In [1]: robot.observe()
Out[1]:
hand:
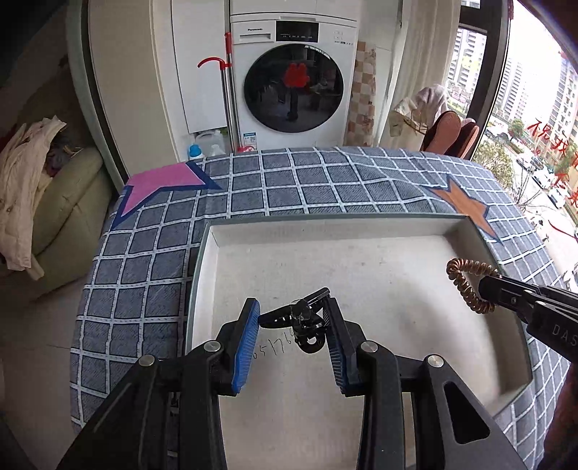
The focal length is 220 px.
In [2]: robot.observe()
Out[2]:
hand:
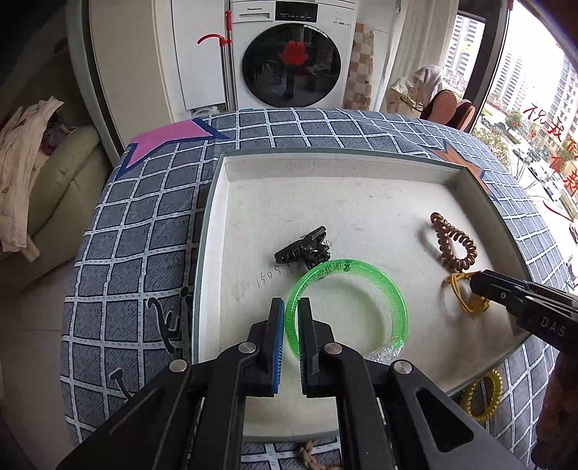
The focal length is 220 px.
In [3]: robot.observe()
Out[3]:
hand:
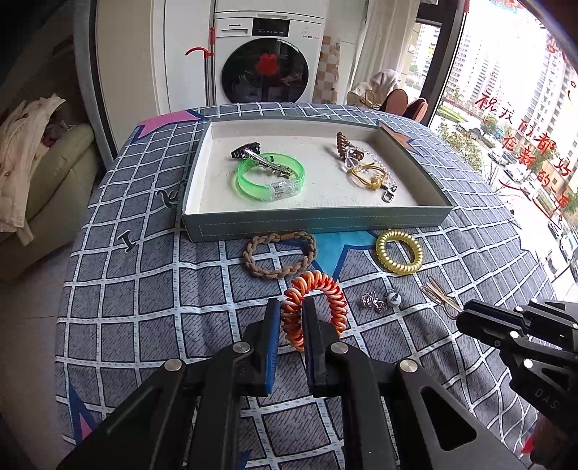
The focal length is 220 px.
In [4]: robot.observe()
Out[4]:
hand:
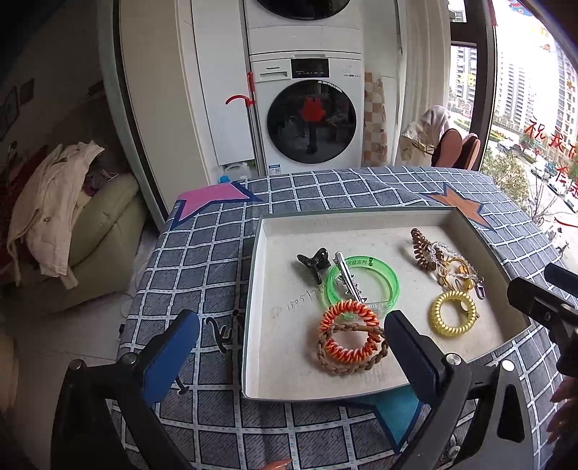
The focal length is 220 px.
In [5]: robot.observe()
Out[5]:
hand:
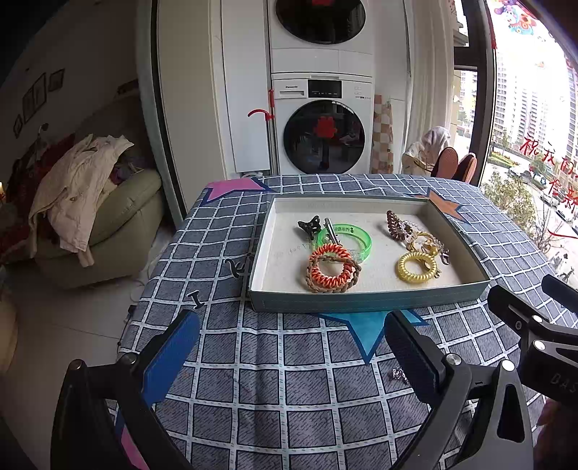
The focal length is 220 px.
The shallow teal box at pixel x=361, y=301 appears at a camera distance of 20.8 cm.
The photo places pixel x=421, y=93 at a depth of 88.2 cm.
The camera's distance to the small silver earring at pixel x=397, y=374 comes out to 16.3 cm.
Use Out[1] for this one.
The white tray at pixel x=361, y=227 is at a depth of 20.6 cm.
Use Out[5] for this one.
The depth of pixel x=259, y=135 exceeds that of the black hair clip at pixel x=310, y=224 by 86.8 cm.
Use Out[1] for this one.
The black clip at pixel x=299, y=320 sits 10.8 cm from the camera.
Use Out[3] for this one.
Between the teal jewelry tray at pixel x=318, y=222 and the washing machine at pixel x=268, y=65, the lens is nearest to the teal jewelry tray.
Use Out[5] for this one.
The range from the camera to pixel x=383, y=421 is 13.1 cm.
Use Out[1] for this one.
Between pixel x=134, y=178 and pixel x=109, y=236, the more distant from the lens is pixel x=134, y=178.
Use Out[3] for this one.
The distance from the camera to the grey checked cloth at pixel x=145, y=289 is 15.6 cm.
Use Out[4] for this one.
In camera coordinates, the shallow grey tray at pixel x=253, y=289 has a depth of 20.4 cm.
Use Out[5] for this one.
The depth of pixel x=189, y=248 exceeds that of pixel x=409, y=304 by 11.5 cm.
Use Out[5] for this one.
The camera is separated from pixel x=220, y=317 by 22.5 cm.
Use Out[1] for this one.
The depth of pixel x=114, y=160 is 67.2 cm.
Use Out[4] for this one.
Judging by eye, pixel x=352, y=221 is 28.1 cm from the camera.
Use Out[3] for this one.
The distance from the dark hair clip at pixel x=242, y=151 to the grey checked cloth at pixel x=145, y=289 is 19.6 cm.
